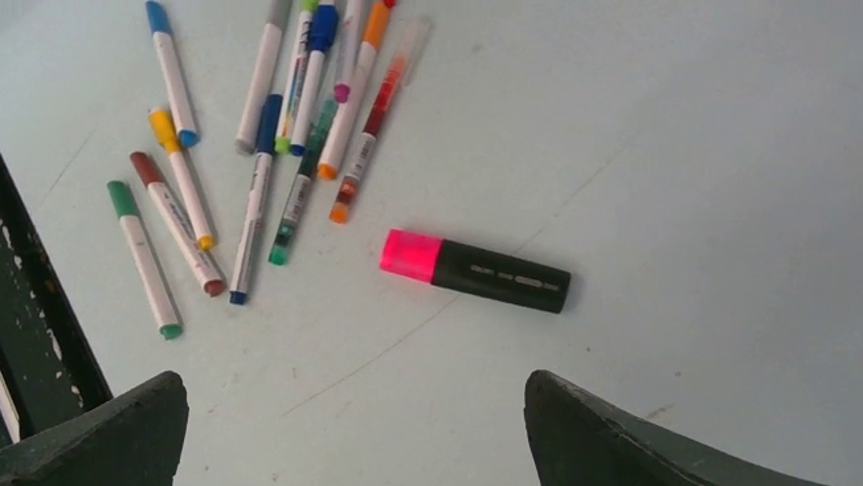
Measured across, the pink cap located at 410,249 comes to 0.032 m.
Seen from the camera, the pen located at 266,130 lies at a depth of 0.372 m.
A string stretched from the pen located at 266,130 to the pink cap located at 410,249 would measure 0.130 m.
